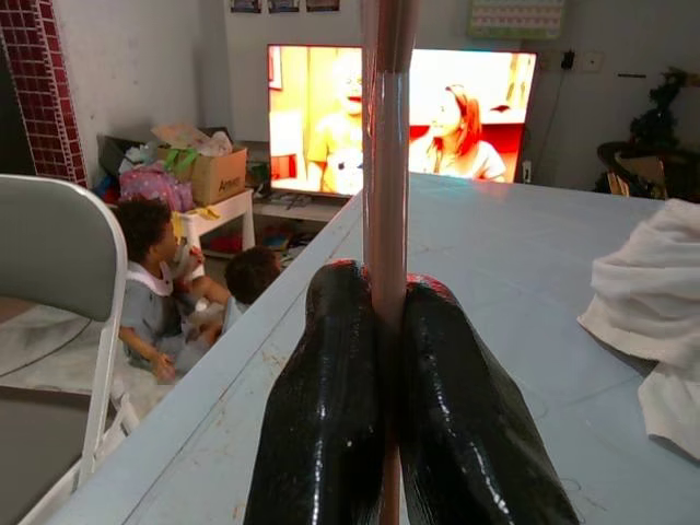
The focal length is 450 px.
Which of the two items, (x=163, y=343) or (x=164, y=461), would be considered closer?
(x=164, y=461)

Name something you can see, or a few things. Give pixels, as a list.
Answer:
- lit TV screen [329,121]

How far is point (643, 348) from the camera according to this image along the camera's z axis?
0.284 m

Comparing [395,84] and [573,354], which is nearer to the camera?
[395,84]

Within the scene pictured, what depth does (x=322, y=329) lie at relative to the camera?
0.231ft

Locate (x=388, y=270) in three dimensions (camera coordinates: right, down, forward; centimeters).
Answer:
(0.6, 0.2, 7.7)

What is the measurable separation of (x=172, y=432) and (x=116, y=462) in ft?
0.085

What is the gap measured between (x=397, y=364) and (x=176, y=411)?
194mm

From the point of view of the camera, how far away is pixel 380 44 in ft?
0.234

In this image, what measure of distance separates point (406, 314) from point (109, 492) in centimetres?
18.0

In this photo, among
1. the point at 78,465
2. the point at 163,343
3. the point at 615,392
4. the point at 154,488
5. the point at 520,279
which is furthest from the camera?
the point at 163,343

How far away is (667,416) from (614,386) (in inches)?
1.17

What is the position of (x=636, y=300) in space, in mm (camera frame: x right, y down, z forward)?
(188, 26, 294)

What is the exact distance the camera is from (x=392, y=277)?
0.254 ft

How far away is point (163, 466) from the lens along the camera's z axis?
199mm

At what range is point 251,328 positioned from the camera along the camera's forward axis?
1.024 ft

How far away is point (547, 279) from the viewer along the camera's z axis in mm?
412

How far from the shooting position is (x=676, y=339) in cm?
26.8
